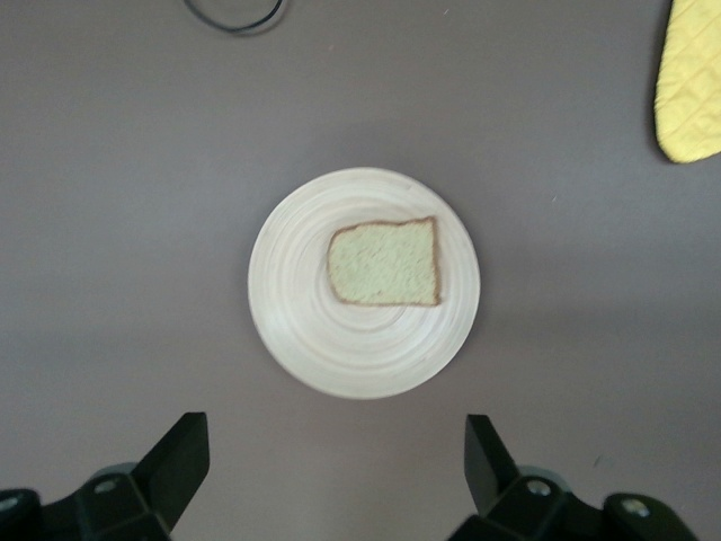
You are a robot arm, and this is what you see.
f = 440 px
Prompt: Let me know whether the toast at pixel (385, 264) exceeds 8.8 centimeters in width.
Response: Yes.

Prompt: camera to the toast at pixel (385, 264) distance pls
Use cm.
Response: 56.2

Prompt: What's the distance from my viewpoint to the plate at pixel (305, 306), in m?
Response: 0.599

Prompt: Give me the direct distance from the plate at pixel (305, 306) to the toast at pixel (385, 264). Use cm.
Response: 12.7

